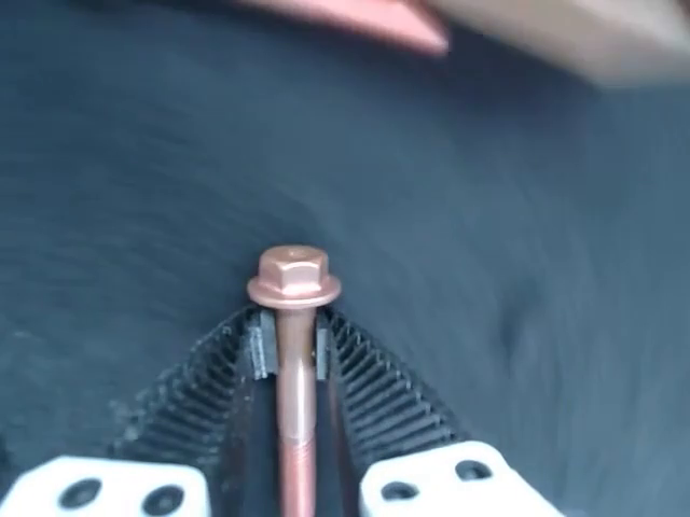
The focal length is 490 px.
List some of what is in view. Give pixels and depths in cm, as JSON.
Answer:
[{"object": "copper bolt", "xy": [293, 282], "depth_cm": 10.8}]

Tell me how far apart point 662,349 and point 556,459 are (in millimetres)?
39

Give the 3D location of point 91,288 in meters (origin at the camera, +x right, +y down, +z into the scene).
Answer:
(-0.057, 0.006, 0.111)

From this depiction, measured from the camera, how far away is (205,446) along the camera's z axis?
0.082 meters

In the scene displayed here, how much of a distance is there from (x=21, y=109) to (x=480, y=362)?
0.118 m

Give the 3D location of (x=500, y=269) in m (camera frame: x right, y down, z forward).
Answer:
(0.038, 0.002, 0.116)

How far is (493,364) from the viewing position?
0.398 feet

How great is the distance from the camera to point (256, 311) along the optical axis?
0.113m

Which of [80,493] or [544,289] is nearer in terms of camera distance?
[80,493]

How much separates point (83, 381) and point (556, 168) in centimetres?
12.1

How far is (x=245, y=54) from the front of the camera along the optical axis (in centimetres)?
10.2

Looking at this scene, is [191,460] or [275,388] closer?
[191,460]

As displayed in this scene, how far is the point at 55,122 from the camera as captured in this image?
0.102 meters

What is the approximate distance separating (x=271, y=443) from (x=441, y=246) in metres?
0.065

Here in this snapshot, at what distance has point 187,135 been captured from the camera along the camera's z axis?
10.5 cm

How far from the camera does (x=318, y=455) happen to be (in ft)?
0.418

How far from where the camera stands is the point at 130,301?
112mm

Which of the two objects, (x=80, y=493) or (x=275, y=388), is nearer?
(x=80, y=493)
